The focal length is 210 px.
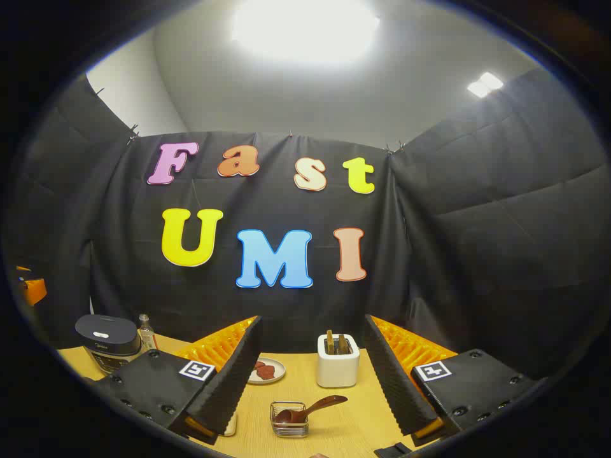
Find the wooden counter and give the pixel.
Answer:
[345, 420]

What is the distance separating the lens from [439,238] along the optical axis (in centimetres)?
82.6

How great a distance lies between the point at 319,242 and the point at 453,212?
69.6cm

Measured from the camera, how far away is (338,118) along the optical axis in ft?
8.059

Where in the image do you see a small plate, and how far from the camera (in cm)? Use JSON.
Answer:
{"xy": [279, 373], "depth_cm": 52.3}

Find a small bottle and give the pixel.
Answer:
[146,330]

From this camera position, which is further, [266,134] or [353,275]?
[266,134]

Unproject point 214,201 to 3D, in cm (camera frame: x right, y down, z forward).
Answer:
(-47.7, -16.2, 98.8)

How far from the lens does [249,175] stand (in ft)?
3.524

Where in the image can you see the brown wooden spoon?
[301,415]

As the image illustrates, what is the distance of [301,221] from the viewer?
106.4 centimetres

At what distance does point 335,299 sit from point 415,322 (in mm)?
451

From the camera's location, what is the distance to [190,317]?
0.794m

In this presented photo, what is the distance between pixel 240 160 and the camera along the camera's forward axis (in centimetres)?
108.9

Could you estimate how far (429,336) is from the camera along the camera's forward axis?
0.703 m

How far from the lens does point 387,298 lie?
0.980 metres

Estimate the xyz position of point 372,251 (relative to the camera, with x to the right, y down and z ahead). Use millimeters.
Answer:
(370, 143, 1088)

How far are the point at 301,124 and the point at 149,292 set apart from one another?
2.936m

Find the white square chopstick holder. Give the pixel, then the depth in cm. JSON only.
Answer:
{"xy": [338, 369], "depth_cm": 44.3}

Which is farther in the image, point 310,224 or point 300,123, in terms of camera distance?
point 300,123

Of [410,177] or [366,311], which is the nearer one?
[366,311]

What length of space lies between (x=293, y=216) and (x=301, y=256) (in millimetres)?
241
